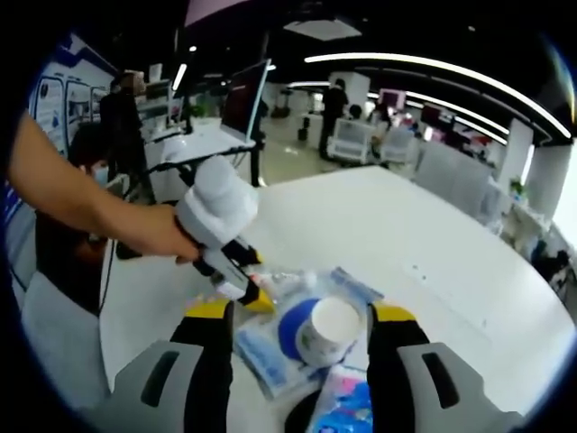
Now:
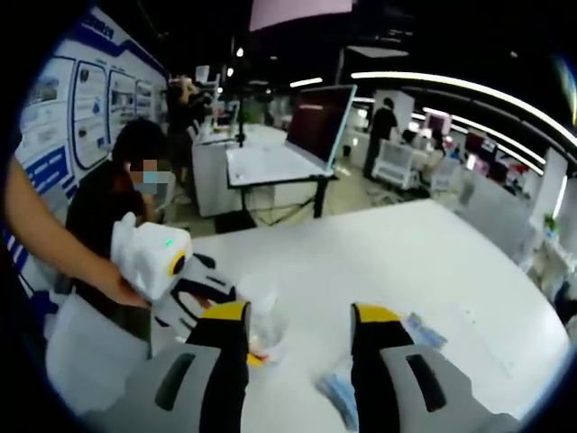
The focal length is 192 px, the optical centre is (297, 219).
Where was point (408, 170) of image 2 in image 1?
[365, 146]
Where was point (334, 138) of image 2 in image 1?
[251, 110]
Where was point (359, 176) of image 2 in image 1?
[314, 157]
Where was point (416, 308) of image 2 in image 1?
[347, 265]
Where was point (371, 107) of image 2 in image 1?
[326, 90]
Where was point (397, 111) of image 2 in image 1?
[349, 91]
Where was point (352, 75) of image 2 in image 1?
[305, 59]
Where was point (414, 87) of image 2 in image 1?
[369, 67]
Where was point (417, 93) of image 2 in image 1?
[373, 73]
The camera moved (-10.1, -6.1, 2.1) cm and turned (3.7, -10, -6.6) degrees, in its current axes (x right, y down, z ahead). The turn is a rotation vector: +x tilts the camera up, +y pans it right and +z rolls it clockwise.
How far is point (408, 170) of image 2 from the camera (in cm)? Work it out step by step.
Match in image 1: (365, 146)
Lens distortion: too large to triangulate
Estimated depth: about 214.4 cm
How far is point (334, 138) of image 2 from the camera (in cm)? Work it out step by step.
Match in image 1: (251, 110)
Lens distortion: too large to triangulate
Estimated depth: about 44.4 cm
